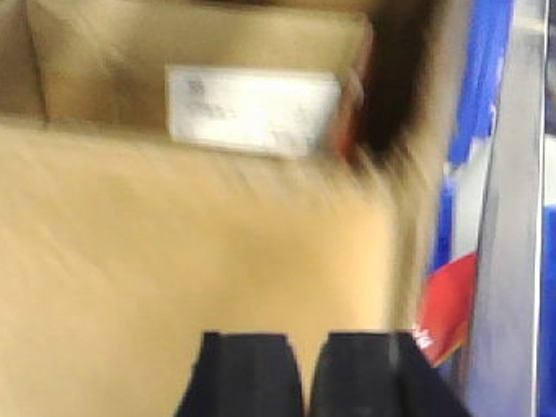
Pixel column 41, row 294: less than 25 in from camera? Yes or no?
Yes.

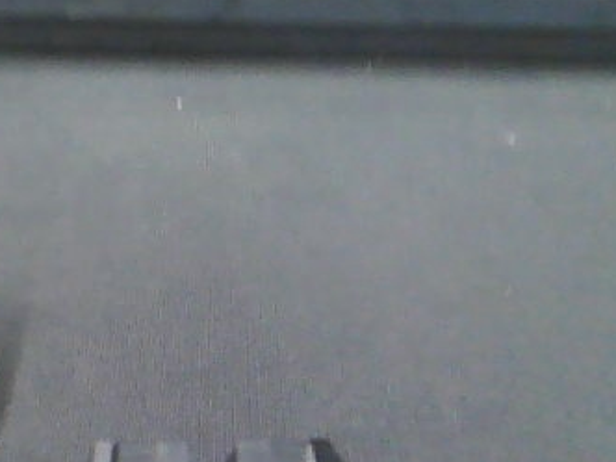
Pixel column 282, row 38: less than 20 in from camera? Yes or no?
No.

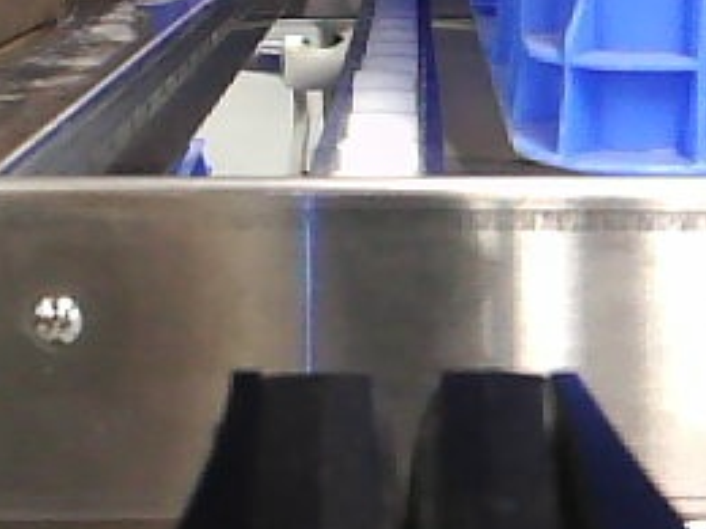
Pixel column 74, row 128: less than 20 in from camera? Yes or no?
Yes.

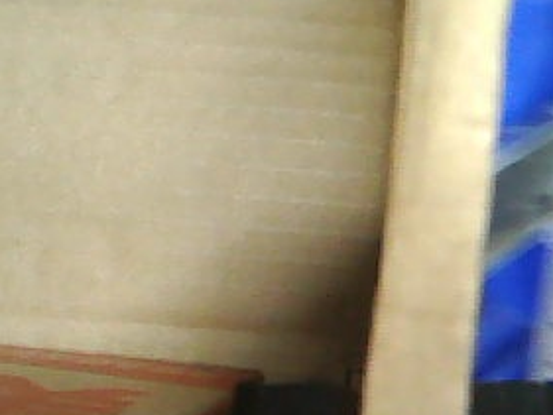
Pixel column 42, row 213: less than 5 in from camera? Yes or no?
No.

